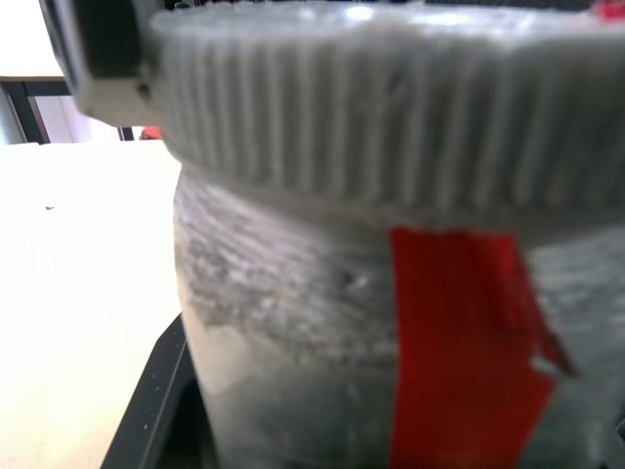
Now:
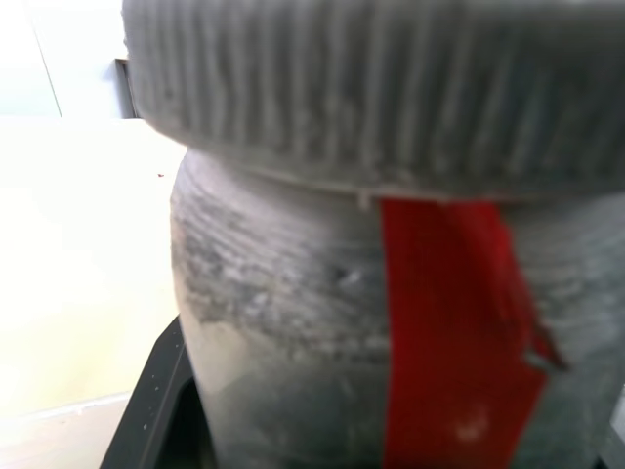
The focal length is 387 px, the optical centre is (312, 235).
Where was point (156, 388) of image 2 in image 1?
on the gripper
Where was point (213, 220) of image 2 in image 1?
moved
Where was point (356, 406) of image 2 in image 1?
moved
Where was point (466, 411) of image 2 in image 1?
moved
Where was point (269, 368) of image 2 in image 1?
moved
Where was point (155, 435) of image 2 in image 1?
on the gripper
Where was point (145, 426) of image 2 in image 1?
on the gripper
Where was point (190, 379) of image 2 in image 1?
on the gripper
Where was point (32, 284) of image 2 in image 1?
out of view
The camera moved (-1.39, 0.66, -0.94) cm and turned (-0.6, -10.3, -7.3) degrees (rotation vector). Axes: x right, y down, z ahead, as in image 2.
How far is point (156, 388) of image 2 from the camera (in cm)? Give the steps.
Match in image 1: it moves with the camera, so can't triangulate
Estimated depth ≈ 6.6 cm
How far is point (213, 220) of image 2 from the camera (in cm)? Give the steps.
Match in image 1: it moved, so can't triangulate
Estimated depth ≈ 6.1 cm
